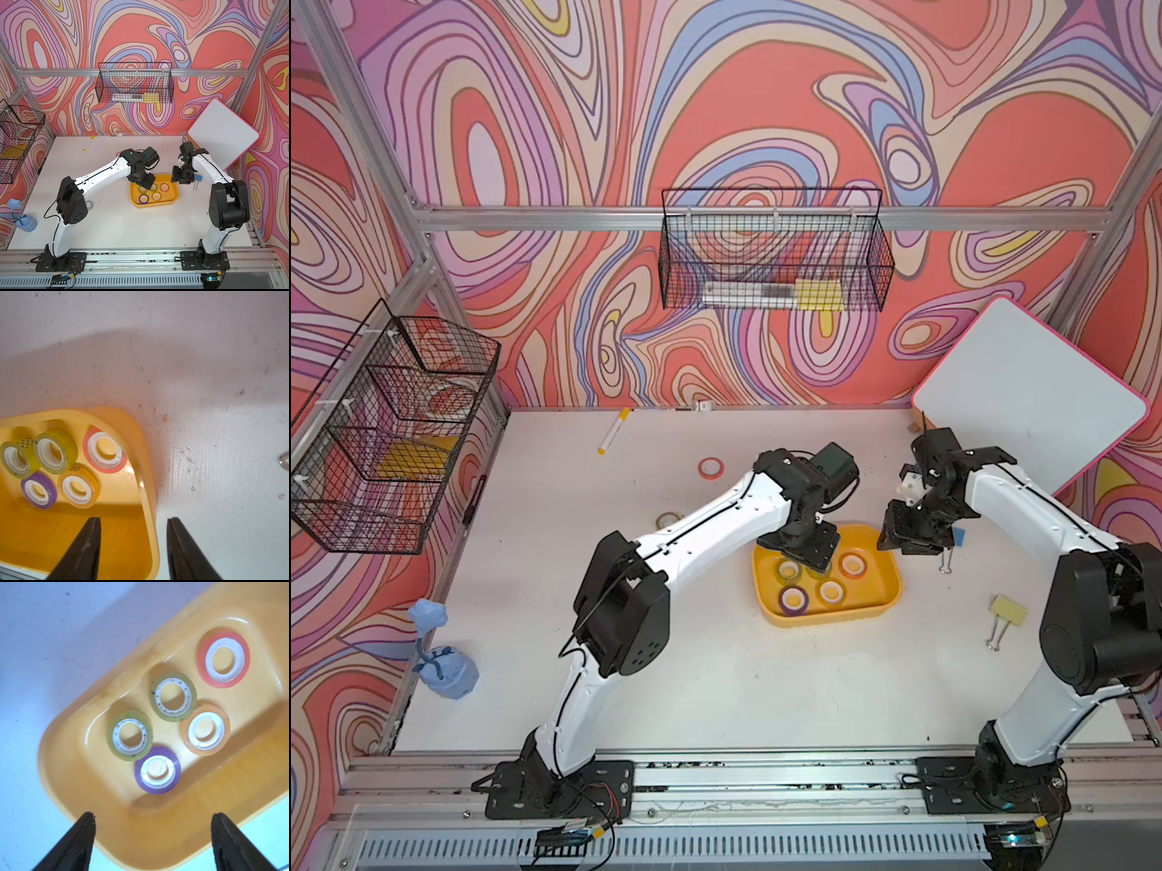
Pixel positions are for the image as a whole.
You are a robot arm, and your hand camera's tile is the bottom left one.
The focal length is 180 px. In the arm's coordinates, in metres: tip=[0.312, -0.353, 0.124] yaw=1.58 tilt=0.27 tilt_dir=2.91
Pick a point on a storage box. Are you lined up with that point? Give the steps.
Storage box: pixel (240, 786)
Spot straight below the gripper: (145, 754)
Offset right in the picture ≈ 0.095 m
Offset up in the picture ≈ -0.026 m
Picture right, in the arm's axes = (cos(yaw), sin(yaw)) = (cos(1.58), sin(1.58)) = (-0.009, 1.000)
Picture up, in the arm's axes = (-sin(yaw), cos(yaw)) = (-1.000, -0.009)
Move = offset right × picture right + offset up × picture up = 0.095 × (-0.009, 1.000) + (-0.026) × (-1.000, -0.009) = (0.025, 0.095) m
New position = tip + move = (0.312, -0.353) + (0.025, 0.095) = (0.337, -0.258) m
Length of the move = √(0.025² + 0.095²) = 0.098 m
Lined up (within 0.02 m)? 0.098 ≥ 0.02, so no
